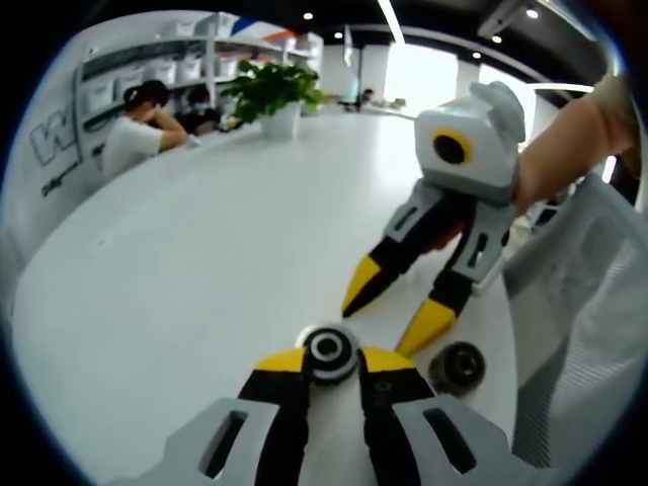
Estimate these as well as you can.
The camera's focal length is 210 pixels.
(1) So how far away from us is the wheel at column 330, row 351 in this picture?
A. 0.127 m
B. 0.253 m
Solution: A
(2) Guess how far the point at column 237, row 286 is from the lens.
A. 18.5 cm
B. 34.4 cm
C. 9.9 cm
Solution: A
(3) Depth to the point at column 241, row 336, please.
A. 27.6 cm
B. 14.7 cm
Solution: B
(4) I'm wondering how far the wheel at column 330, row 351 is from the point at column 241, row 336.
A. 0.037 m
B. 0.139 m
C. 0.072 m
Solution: C
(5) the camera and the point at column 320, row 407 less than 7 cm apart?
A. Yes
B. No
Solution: B
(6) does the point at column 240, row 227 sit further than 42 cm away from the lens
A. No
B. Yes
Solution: A
